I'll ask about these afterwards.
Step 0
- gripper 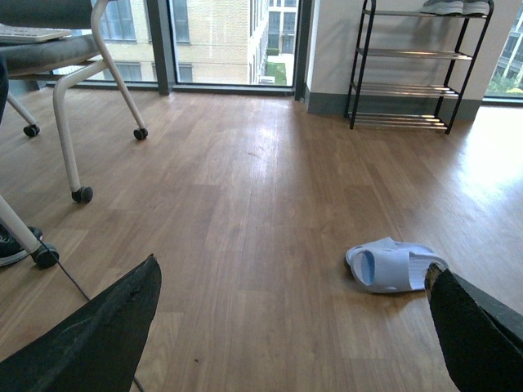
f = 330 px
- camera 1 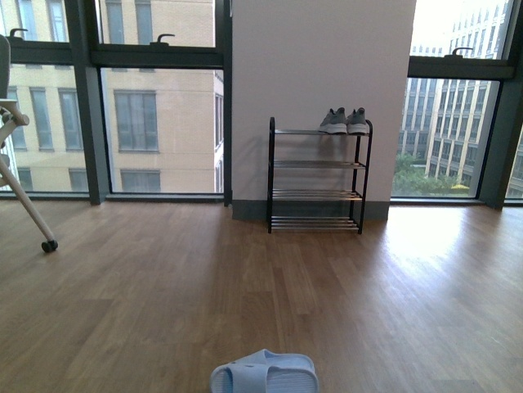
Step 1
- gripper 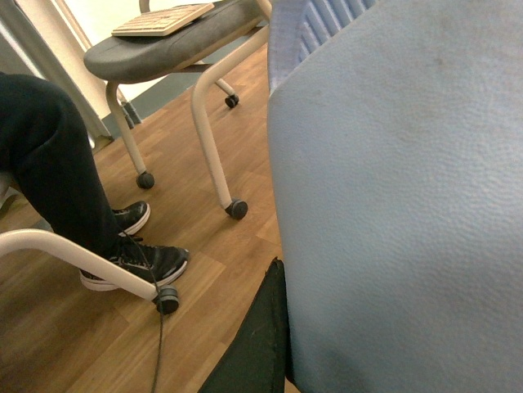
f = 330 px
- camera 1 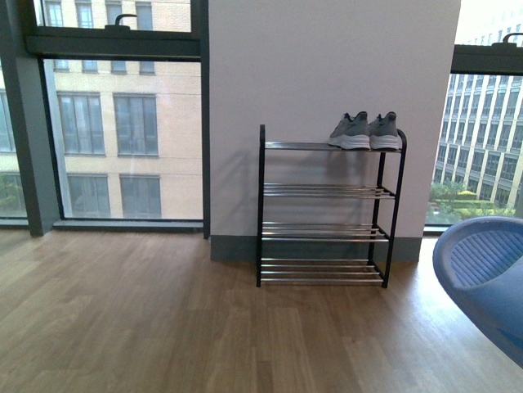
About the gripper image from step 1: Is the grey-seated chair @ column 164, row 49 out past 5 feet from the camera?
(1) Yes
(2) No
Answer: 2
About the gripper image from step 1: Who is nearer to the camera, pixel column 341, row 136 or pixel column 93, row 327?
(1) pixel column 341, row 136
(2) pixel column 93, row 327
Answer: 1
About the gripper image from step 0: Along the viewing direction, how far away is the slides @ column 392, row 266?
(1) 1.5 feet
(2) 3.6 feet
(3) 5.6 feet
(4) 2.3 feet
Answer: 4
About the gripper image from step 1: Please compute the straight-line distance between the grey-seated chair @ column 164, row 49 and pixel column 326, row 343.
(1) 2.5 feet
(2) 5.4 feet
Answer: 1
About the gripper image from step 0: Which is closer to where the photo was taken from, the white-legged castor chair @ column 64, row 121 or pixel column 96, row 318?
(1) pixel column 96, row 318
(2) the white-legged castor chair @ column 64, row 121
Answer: 1
